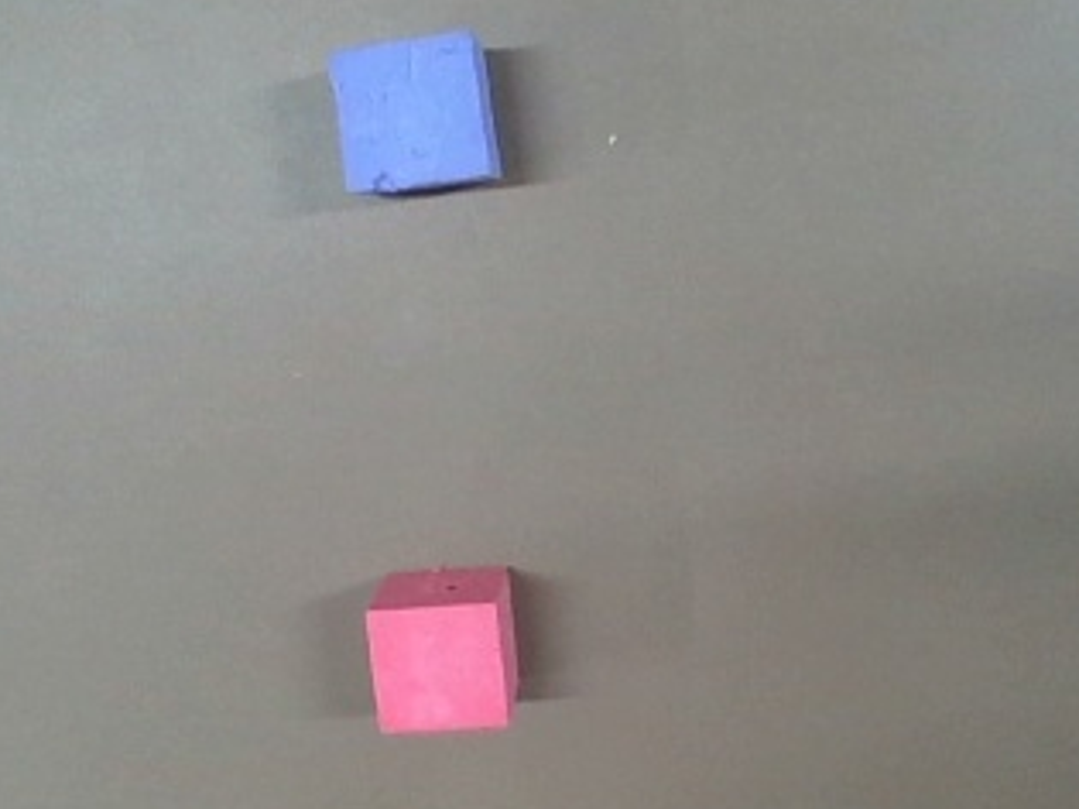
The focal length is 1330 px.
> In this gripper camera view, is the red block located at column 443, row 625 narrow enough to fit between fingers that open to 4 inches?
yep
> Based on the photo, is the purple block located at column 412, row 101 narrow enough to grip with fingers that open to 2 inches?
nope
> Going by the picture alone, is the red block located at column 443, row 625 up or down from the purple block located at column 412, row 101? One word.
down
